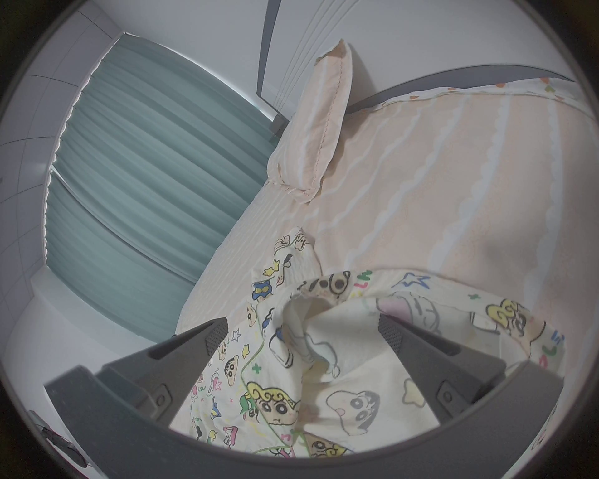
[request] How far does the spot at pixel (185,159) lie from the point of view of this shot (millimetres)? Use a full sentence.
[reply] In camera coordinates, the spot at pixel (185,159) has a depth of 1115 mm.
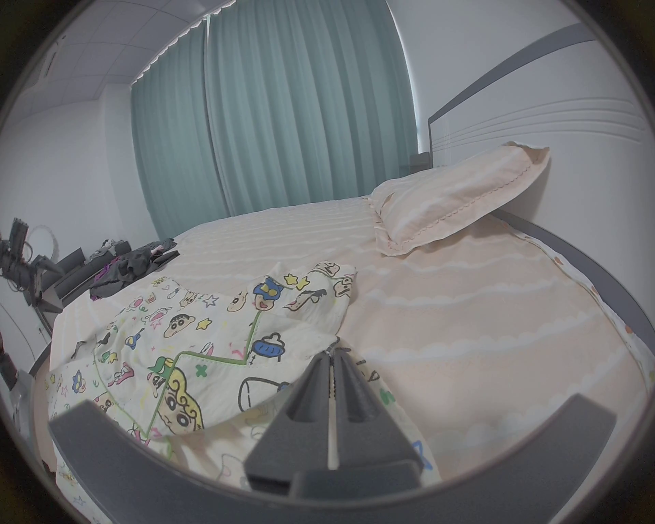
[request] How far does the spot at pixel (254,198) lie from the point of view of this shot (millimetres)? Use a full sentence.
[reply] In camera coordinates, the spot at pixel (254,198) has a depth of 1513 mm.
